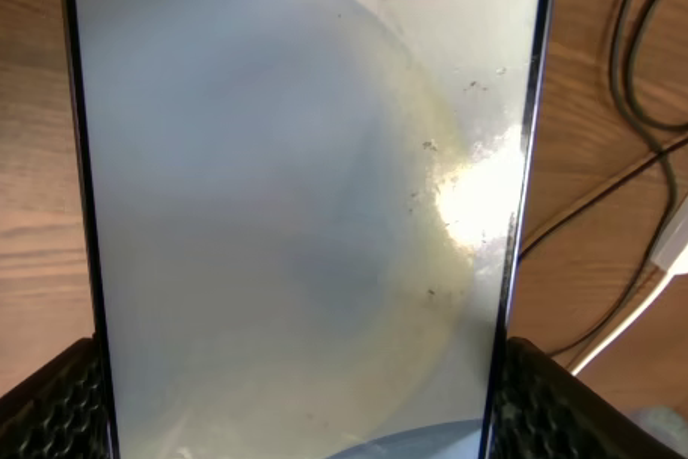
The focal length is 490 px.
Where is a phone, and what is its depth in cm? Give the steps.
Location: (305, 56)
Endpoints: (82, 193), (522, 193)
Size in the image = 522 − 82 = 440 px
Physical size ≈ 7.5 cm
Distance = focal length × physical size / size in the image = 490 × 7.5 / 440 = 8.4 cm
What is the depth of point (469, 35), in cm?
7.7
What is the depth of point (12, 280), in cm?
28.6
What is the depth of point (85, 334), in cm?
32.5
